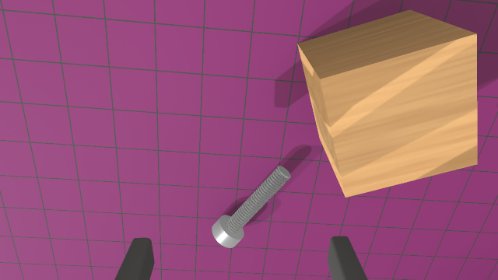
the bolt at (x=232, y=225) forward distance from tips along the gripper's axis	0.03 meters
